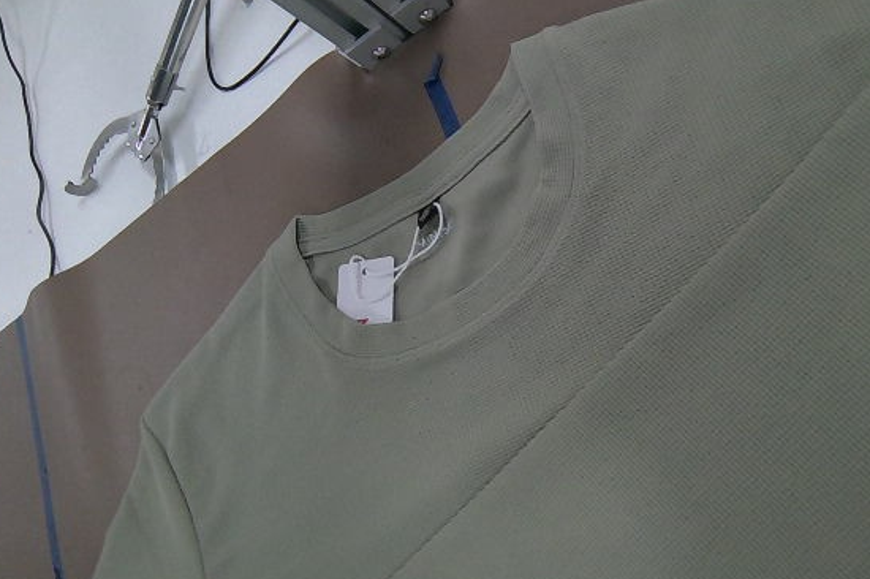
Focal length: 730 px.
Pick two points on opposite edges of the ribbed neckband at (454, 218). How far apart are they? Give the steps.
Real span ~ 18.1 cm
Opposite edges: (312, 333), (569, 127)
Apparent span = sqrt((569 - 312)**2 + (333 - 127)**2) = 329 px
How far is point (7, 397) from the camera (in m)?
0.57
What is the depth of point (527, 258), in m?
0.35
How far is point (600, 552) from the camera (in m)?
0.32
